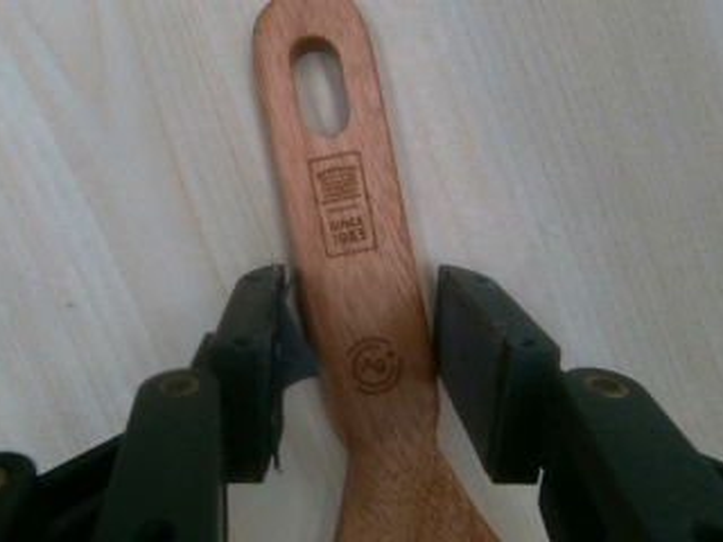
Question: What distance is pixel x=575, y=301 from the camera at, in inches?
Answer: 4.6

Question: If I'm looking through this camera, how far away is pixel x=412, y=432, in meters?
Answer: 0.104

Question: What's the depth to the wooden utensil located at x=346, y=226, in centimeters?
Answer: 10.0

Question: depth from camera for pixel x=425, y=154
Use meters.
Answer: 0.109

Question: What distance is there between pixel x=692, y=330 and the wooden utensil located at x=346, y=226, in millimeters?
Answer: 84

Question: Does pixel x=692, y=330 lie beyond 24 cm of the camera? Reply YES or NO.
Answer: NO

